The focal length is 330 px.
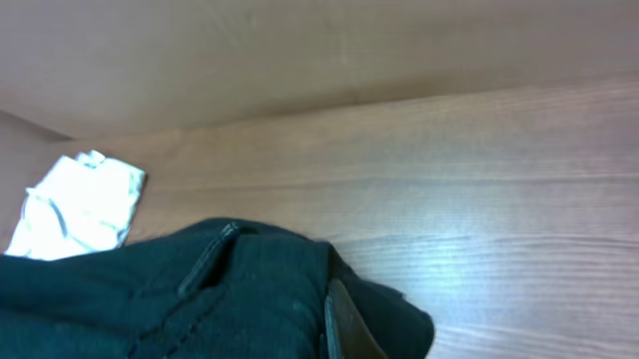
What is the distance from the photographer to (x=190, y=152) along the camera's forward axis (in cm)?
73.5

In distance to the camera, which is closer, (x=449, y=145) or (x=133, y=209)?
(x=449, y=145)

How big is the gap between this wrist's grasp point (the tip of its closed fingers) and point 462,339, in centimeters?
41.9

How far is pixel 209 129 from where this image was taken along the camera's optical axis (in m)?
0.745

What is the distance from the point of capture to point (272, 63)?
537 millimetres

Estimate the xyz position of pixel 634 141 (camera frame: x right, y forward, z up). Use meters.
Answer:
(0.445, 0.450, 0.052)

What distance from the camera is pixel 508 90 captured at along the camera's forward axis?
1.775 feet

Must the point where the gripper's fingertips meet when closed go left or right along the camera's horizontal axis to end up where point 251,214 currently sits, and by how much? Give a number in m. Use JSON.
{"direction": "left", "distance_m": 0.123}

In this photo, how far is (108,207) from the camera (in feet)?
2.292

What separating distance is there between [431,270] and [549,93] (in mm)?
345

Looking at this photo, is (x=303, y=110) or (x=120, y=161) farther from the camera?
(x=120, y=161)

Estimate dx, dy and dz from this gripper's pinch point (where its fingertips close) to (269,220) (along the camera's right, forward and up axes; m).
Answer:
(-0.087, 0.498, -0.044)

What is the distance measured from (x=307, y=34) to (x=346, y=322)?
47.3 centimetres

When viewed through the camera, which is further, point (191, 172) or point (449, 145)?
point (191, 172)

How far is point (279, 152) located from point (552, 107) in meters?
0.474

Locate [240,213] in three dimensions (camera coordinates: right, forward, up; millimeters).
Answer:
(-146, 620, -69)

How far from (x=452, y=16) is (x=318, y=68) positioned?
21.4 cm

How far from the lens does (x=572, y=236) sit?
42.8cm

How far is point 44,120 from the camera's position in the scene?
2.648 ft

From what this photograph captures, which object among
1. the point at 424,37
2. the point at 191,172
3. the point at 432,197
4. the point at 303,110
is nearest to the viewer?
the point at 424,37

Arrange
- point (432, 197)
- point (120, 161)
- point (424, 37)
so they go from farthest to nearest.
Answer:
point (120, 161) → point (432, 197) → point (424, 37)

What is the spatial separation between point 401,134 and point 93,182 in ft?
2.233

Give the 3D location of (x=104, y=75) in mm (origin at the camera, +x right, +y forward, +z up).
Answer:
(-401, 606, 194)

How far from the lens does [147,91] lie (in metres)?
0.644

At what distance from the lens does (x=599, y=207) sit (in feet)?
1.414

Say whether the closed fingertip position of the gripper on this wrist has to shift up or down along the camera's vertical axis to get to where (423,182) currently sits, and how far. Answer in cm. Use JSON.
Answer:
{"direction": "up", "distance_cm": 2.7}

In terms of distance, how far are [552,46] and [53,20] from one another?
2.406ft
